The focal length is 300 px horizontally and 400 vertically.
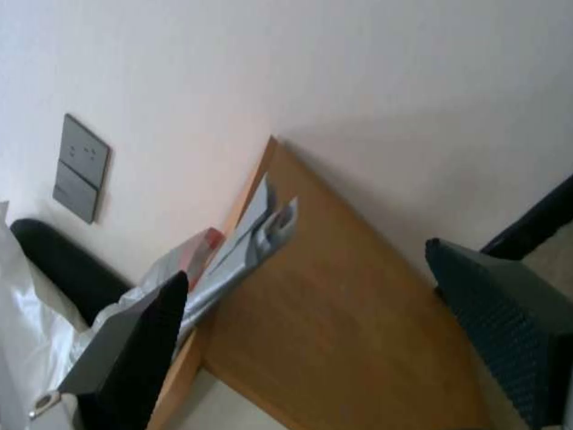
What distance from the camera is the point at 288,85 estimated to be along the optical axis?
1.508 feet

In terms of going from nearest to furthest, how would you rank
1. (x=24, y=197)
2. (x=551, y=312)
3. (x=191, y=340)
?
(x=551, y=312) → (x=191, y=340) → (x=24, y=197)

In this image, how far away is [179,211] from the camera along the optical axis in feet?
1.990

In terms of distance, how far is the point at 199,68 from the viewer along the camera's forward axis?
47.3cm

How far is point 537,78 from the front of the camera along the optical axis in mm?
396

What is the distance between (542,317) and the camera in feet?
0.238

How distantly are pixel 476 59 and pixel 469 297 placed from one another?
0.402 metres

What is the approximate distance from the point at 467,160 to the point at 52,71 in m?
0.712

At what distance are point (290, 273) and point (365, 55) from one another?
0.846 ft

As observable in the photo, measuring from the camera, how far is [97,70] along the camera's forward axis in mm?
508

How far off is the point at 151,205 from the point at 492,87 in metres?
0.615

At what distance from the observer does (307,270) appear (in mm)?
371

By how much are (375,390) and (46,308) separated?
2.157ft

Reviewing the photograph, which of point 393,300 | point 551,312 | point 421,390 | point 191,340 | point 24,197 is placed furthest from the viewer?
point 24,197

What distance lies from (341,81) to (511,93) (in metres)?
0.235

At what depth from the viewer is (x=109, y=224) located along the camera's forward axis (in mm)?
657

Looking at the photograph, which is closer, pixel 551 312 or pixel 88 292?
pixel 551 312

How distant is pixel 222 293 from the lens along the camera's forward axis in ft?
0.704

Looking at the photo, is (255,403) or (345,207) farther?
(345,207)

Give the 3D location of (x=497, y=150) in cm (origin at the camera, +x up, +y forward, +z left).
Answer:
(7.3, 44.6, -32.0)

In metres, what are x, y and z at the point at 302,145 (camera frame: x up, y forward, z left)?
(0.087, 0.498, -0.027)

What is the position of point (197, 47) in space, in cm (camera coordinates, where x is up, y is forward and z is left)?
(19.4, 46.0, 13.7)

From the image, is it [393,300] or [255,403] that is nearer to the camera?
[255,403]
